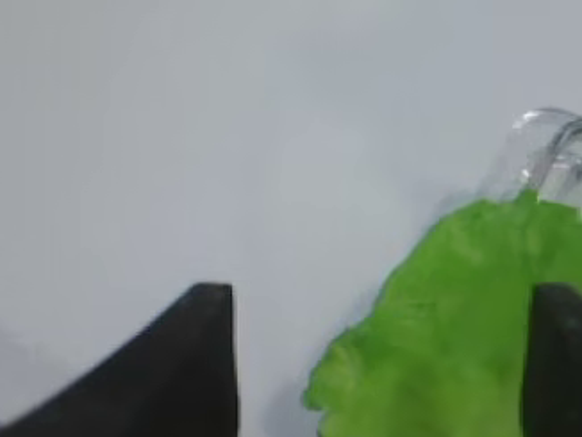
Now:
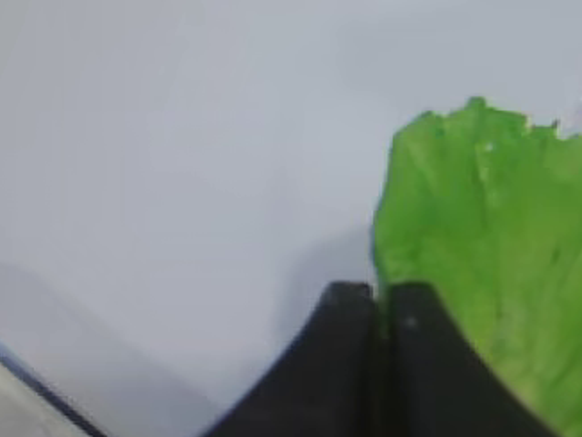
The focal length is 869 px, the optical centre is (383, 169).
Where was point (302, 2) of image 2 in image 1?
[251, 53]
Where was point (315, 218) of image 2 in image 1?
[275, 258]
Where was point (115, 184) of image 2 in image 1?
[80, 240]
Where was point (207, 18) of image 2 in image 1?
[161, 74]
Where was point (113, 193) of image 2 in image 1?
[79, 249]
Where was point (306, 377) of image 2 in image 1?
on the gripper
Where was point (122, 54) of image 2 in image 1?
[80, 114]
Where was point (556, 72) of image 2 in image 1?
[494, 104]
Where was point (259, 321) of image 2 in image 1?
hidden
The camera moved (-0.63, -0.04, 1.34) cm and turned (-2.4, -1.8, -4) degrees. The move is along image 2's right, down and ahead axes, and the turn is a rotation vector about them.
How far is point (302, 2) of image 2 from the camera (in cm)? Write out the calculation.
In image 1: (251, 53)
Lens distortion: small
With the camera's turn undone = (251, 53) rotated by (2.4, 1.8, 4) degrees = (288, 8)
Disparity in x = 288 − 302 = -14 px
Pixels from centre = 288 − 383 = -95 px
Depth = (focal length × move right − pixels from centre × move ahead) ÷ disparity = (869 × (-0.63) − (-95) × 1.34) ÷ (-14) = (-547.47 − (-127.3)) ÷ (-14) = -420.17 ÷ (-14) = 30.0 cm
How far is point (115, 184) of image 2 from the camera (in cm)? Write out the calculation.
In image 1: (80, 240)
Lens distortion: small
With the camera's turn undone = (80, 240) rotated by (2.4, 1.8, 4) degrees = (108, 183)
Disparity in x = 108 − 115 = -7 px, too small to triangulate
Depth by eye ≈ 29.5 cm
